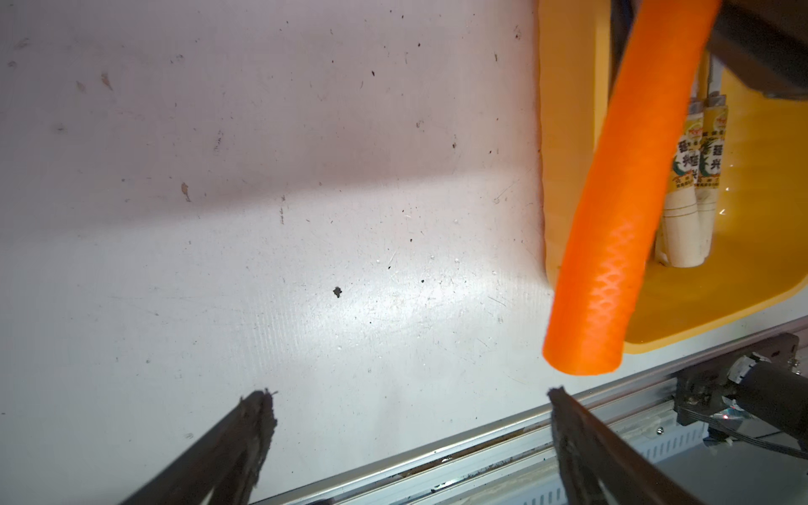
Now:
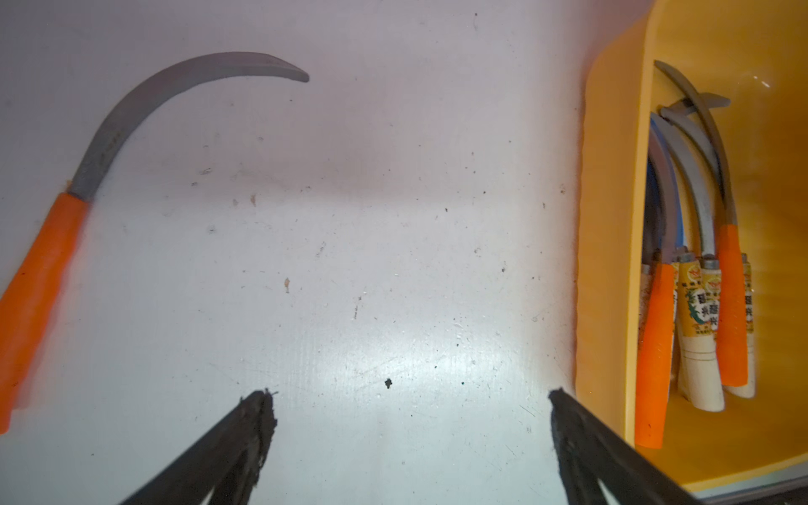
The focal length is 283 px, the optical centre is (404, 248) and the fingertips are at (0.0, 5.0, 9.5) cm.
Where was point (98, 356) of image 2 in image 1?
out of view
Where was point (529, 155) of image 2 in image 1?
out of view
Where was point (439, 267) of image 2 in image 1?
[375, 149]
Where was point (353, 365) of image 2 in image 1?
[292, 277]
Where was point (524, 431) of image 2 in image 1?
[495, 322]
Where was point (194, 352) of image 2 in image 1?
[88, 286]
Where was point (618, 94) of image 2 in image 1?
out of view
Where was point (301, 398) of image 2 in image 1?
[239, 320]
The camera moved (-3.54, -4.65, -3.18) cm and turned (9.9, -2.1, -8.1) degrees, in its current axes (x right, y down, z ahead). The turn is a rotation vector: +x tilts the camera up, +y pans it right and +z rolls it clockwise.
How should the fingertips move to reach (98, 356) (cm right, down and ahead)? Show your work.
Match in image 1: out of view, so can't triangulate
Estimated depth ~ 19.4 cm
Right of the camera ~ -21.1 cm
Down from the camera ~ 6.9 cm
From the fingertips = (right, down, depth) - fingertips = (-21.1, 6.9, 19.4) - (0.0, 5.0, 9.5) = (-21.1, 1.9, 9.9) cm
Between the fingers? no
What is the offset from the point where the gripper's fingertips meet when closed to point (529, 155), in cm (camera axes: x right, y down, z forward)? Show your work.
Match in image 1: out of view, so can't triangulate
Estimated depth ~ 24.5 cm
Right of the camera ~ 10.8 cm
Down from the camera ~ -7.6 cm
From the fingertips = (right, down, depth) - fingertips = (10.8, -7.6, 24.5) - (0.0, 5.0, 9.5) = (10.8, -12.6, 15.0) cm
Between the fingers? no
